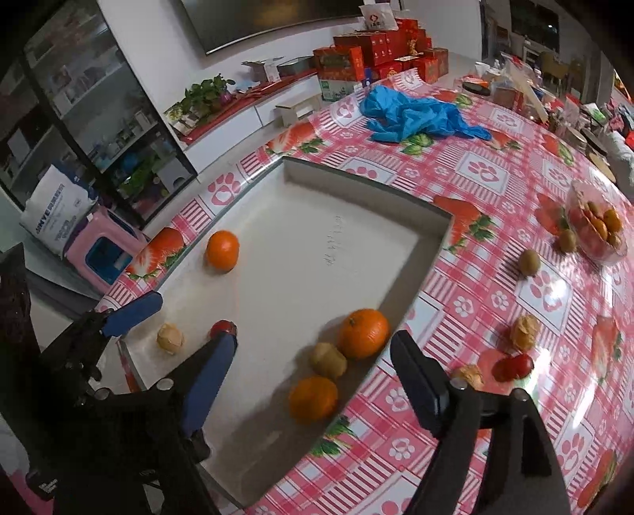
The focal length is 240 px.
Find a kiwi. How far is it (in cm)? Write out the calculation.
Location: (328, 359)
Endpoints: (311, 353), (347, 369)
Size in pixels = sqrt((347 - 311)**2 + (369 - 353)**2) = 39 px
Physical size ~ 2.7 cm
Depth = focal length * physical size / size in pixels = 240 * 2.7 / 39 = 16.6 cm
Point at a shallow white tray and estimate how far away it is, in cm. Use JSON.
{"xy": [301, 254], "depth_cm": 23.6}
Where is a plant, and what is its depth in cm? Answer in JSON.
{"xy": [206, 93], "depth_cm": 114.3}
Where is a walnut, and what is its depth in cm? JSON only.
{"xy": [170, 338], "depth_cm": 19.7}
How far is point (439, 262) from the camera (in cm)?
20.3
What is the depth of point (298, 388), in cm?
15.1
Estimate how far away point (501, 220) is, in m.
0.205
